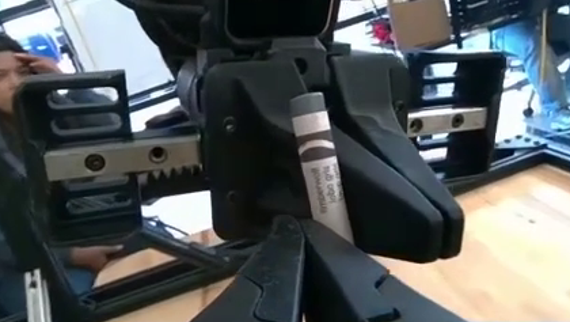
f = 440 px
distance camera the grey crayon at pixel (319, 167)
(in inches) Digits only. 4.2
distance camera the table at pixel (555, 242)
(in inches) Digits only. 19.7
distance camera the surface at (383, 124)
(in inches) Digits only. 5.3
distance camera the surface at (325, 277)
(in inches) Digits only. 3.1
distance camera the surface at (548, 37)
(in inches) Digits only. 101.8
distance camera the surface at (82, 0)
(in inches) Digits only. 111.4
